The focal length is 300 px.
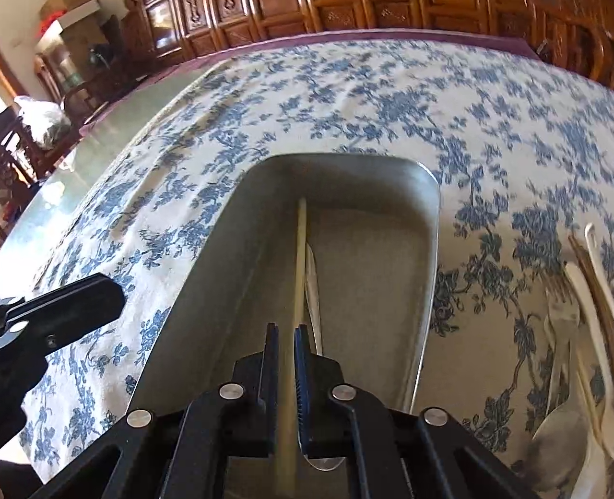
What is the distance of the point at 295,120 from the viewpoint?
31.8cm

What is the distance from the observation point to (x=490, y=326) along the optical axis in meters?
0.15

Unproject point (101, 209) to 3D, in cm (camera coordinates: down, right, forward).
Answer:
(-5.6, -27.3, 32.3)

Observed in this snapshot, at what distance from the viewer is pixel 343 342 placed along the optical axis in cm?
16.4

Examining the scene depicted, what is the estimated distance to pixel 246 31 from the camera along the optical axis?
106.4 centimetres

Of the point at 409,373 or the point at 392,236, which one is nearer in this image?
the point at 409,373

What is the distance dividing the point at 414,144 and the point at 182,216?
22.9 cm

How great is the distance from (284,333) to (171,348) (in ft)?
0.22

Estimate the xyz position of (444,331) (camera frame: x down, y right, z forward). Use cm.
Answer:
(4.6, 8.0, 15.3)

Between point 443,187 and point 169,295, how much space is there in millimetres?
232

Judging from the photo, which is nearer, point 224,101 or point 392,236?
point 392,236

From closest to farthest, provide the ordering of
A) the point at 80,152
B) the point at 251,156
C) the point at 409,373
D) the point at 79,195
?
1. the point at 409,373
2. the point at 251,156
3. the point at 79,195
4. the point at 80,152

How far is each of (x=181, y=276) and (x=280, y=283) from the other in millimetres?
86

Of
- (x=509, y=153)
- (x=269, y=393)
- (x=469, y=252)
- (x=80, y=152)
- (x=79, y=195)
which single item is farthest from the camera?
(x=80, y=152)

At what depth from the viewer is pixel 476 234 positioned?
184 millimetres

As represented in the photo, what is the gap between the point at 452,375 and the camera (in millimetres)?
138

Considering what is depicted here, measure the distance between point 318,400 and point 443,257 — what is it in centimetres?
14.2

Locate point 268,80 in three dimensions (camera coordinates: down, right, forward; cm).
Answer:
(-27.4, -5.7, 42.1)

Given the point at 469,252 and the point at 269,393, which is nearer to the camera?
the point at 269,393

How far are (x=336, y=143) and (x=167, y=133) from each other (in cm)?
29.0

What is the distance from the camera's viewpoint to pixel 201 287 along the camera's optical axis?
0.513ft

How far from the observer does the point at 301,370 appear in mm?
89

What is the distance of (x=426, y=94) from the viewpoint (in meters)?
0.30
